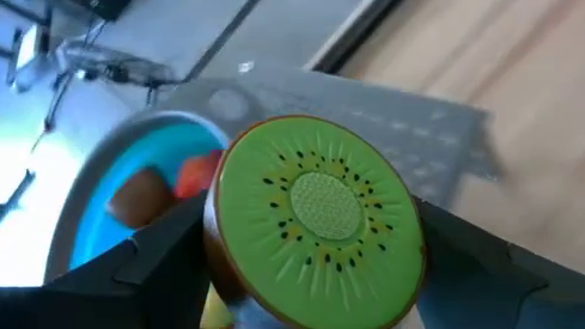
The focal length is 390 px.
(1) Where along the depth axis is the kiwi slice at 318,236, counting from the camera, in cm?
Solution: 7.7 centimeters
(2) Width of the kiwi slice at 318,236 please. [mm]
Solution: 47 millimeters
